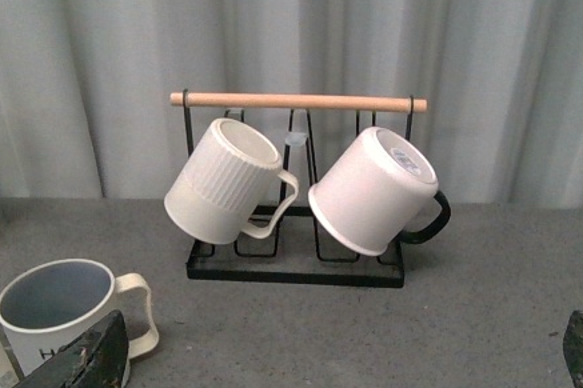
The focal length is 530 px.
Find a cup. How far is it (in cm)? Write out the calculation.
Position in the image: (232, 166)
Edges: (201, 240), (267, 138)
Size in the image = √((267 − 201)² + (240 − 138)²) = 121 px
Physical size ≈ 11.6 cm
Depth = focal length × physical size ÷ size in the image = 530 × 11.6 ÷ 121 = 50.8 cm
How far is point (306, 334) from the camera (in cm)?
48.8
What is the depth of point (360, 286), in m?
0.547
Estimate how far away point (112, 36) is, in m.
0.608
